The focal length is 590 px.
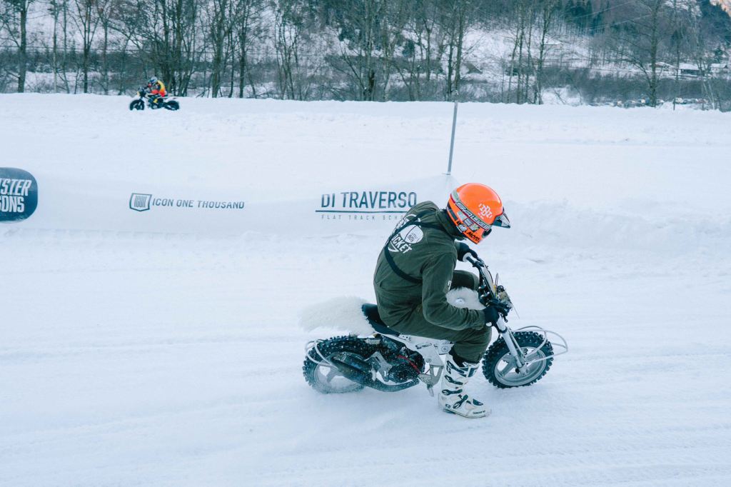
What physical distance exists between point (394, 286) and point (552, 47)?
124 ft

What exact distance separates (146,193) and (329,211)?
2.55m

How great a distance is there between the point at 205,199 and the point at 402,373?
4.81 meters

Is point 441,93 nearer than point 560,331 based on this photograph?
No

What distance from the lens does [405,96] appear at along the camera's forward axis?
34.0m

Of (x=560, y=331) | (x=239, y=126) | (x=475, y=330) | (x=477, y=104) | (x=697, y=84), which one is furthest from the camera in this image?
(x=697, y=84)

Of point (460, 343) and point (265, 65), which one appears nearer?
point (460, 343)

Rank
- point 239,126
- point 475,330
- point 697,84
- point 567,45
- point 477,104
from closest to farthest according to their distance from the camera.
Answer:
point 475,330, point 239,126, point 477,104, point 697,84, point 567,45

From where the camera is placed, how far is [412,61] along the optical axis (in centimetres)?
3303

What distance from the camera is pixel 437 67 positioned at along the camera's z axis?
33.3 m

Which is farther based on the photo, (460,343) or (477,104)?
(477,104)

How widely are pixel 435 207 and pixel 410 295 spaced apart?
66 cm

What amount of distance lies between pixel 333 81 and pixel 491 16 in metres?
10.6

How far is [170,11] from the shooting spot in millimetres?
32594

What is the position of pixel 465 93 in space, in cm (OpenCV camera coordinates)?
(586, -878, 3419)

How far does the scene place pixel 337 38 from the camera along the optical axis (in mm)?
36469

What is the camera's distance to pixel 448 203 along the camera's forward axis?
3959 millimetres

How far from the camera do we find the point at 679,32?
30.3 meters

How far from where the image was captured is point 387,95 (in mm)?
33125

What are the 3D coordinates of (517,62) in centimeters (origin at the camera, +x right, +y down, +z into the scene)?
(963, -1149, 3716)

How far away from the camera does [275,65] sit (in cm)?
3653

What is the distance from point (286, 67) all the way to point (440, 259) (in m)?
32.8

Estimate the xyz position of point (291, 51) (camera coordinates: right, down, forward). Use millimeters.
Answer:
(-4445, -11532, 35219)
